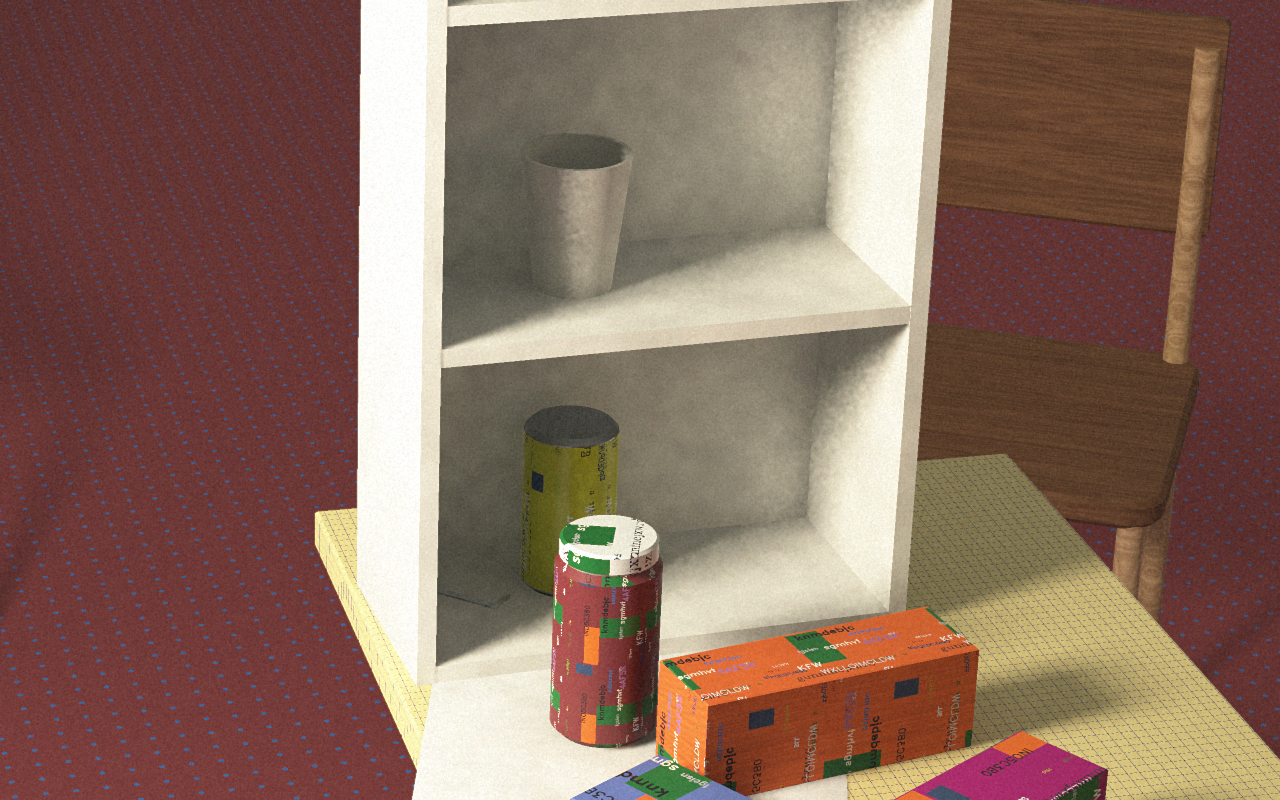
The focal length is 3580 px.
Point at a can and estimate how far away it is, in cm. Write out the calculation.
Pixel: (563, 482)
Endpoints: (522, 499), (616, 502)
Apparent size = sqrt((616 - 522)^2 + (502 - 499)^2) = 94 px
True size: about 6.5 cm
Depth = focal length * true size / apparent size = 3580 * 6.5 / 94 = 247.6 cm
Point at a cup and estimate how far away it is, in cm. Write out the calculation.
Pixel: (574, 211)
Endpoints: (576, 133), (576, 298)
Apparent size = 298 - 133 = 165 px
True size: about 11.4 cm
Depth = focal length * true size / apparent size = 3580 * 11.4 / 165 = 247.3 cm
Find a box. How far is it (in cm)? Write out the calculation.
Pixel: (819, 702)
Endpoints: (656, 737), (976, 673)
Apparent size = sqrt((976 - 656)^2 + (737 - 673)^2) = 326 px
True size: about 21.3 cm
Depth = focal length * true size / apparent size = 3580 * 21.3 / 326 = 233.9 cm
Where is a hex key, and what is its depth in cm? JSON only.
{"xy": [474, 599], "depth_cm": 248.8}
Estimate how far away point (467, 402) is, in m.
2.512
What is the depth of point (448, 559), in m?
2.552
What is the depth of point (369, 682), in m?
4.165
